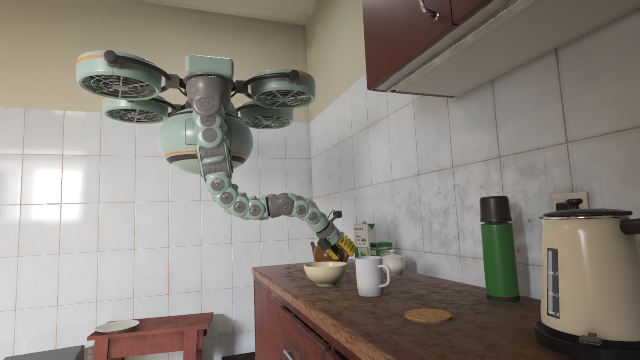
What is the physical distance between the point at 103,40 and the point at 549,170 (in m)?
2.651

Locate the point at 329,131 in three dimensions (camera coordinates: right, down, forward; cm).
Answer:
(6.3, -32.2, 237.3)

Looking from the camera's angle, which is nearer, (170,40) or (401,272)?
(401,272)

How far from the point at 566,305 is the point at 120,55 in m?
1.195

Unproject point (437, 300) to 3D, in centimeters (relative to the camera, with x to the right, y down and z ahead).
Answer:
(30.8, 31.6, 93.6)

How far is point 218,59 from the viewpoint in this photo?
3.512 feet

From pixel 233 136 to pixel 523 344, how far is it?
0.988 meters

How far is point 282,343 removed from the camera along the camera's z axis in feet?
3.757

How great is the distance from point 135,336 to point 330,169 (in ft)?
4.858

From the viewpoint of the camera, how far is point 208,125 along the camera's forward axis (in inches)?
41.64

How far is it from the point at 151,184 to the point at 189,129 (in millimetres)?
1395

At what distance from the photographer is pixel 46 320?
6.882ft

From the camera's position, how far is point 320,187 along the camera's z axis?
2.549m

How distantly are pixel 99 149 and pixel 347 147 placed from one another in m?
1.586

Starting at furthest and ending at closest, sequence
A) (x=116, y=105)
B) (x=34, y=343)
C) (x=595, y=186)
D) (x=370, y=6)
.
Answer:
(x=34, y=343), (x=116, y=105), (x=370, y=6), (x=595, y=186)

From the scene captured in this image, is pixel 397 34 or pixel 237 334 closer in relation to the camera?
pixel 397 34

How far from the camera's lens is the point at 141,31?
2.455m

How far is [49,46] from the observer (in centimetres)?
226.4

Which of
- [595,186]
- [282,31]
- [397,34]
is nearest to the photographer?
[595,186]

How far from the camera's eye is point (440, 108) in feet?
4.265

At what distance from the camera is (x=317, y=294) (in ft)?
3.520

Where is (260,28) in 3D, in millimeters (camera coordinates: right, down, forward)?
(-456, -1162, 2740)

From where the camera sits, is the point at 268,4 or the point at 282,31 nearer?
the point at 268,4
